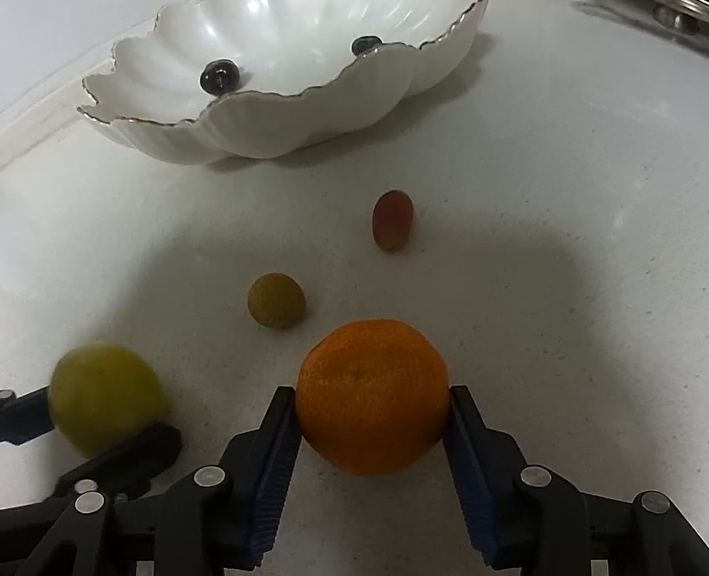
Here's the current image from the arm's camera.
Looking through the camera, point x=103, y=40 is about 324 millimeters away.
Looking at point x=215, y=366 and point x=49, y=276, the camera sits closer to point x=215, y=366.
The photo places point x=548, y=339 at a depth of 148 millimeters.
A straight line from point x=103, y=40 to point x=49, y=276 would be 273 millimeters long.
